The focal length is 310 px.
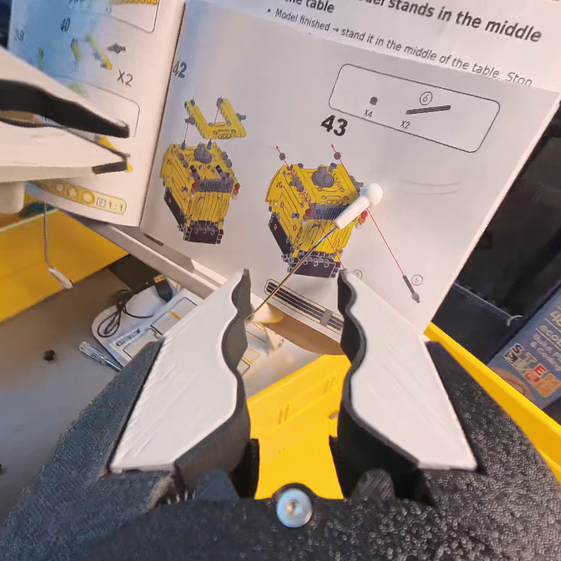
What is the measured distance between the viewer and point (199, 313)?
105 millimetres

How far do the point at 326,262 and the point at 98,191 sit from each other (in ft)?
0.481

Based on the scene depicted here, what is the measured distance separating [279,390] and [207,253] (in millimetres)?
103

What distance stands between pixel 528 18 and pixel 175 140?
0.170 meters

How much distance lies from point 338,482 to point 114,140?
0.296m

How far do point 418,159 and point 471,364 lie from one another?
187 mm

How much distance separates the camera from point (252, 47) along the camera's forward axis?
0.166 m

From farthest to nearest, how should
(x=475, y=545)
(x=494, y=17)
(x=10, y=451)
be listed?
(x=10, y=451), (x=494, y=17), (x=475, y=545)

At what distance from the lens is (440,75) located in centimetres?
12.6

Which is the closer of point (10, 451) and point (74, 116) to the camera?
point (74, 116)

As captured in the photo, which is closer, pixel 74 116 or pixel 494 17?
pixel 494 17

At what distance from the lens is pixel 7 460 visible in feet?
0.836

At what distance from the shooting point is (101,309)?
1.252ft

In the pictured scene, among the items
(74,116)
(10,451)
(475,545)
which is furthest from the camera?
(10,451)

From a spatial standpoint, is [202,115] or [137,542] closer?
[137,542]

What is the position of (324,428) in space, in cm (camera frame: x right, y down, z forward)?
(4.3, 14.3, 28.9)

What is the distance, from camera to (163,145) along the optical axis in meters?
0.199

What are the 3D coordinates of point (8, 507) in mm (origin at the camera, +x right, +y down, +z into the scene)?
(-200, 169, 231)

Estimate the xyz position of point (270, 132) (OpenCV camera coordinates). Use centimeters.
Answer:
(-0.4, -7.3, 16.6)

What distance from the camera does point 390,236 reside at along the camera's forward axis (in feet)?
0.463

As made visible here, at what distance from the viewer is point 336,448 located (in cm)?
27.2

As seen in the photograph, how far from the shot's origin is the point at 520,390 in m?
0.281

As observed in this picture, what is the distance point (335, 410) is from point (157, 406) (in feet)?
0.853
